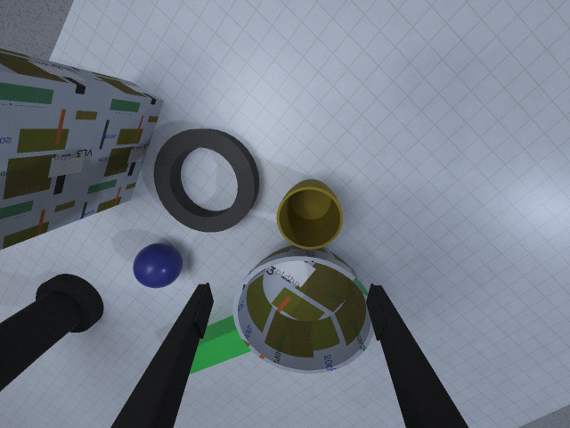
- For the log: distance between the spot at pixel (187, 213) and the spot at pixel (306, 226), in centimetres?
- 13 centimetres
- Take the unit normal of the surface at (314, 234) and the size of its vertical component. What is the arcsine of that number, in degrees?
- 4°
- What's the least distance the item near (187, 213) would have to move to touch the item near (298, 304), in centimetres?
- 5 centimetres
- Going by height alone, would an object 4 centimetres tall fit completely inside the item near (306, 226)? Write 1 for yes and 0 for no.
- 1
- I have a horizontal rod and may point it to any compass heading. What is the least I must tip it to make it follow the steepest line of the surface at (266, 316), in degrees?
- 71°
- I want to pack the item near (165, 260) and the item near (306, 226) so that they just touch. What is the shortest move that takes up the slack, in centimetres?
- 14 centimetres
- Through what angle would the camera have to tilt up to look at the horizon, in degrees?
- 70°
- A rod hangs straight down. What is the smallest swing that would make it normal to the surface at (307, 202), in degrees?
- 0°
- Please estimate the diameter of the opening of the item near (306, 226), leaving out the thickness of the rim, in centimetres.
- 5 centimetres
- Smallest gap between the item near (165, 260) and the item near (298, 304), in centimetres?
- 8 centimetres
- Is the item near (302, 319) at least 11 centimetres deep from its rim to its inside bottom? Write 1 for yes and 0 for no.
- 0
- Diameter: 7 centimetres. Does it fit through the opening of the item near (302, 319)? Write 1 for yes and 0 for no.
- 1
